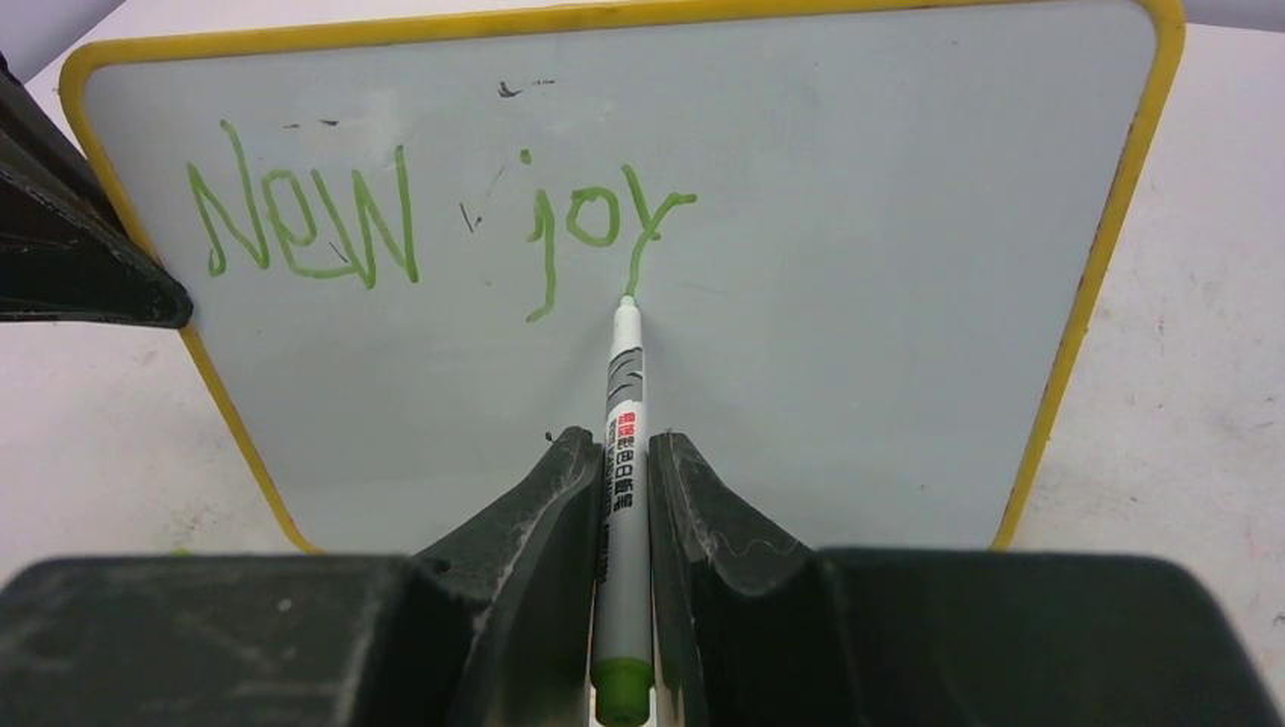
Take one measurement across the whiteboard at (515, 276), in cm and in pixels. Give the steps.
Real size ≈ 29.5 cm
Edge pixels: (179, 279), (1100, 272)
Size in pixels = √((1100 - 179)² + (279 - 272)²) = 921 px
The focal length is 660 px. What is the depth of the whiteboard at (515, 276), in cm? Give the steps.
Distance = focal length × real size / size in pixels = 660 × 29.5 / 921 = 21.1 cm
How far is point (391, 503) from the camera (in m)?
0.272
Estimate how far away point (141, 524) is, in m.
0.329
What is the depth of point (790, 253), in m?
0.200
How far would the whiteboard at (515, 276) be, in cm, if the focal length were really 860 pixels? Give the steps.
Distance = focal length × real size / size in pixels = 860 × 29.5 / 921 = 27.5 cm
